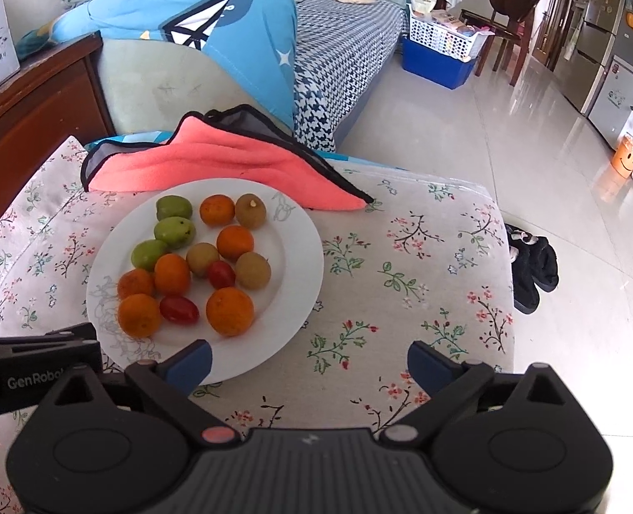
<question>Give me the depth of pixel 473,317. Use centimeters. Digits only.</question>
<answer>23.6</answer>
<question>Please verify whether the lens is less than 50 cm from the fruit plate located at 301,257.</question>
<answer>yes</answer>
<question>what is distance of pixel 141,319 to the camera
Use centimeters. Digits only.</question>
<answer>18.5</answer>
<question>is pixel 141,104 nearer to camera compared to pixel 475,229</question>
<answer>no</answer>
